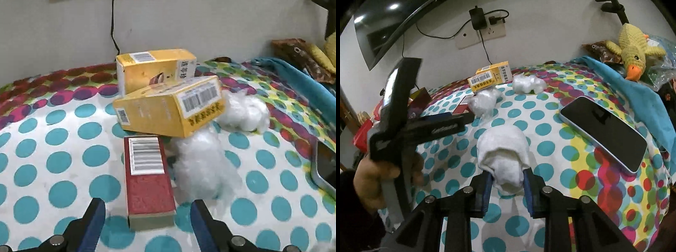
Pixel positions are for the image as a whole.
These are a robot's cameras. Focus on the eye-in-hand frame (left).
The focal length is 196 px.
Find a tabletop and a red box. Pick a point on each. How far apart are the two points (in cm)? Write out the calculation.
Tabletop: at (30, 172), depth ≈ 15.1 cm
Red box: at (147, 182), depth ≈ 11.8 cm
Offset in the image plane ≈ 10.4 cm
Depth offset = 15.1 - 11.8 = 3.3 cm
Straight-line distance = sqrt(offset in the image plane^2 + depth offset^2) = sqrt(10.4^2 + 3.3^2) = 10.9 cm
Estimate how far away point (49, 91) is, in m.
0.233
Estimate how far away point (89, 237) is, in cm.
8.5
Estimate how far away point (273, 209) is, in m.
0.136
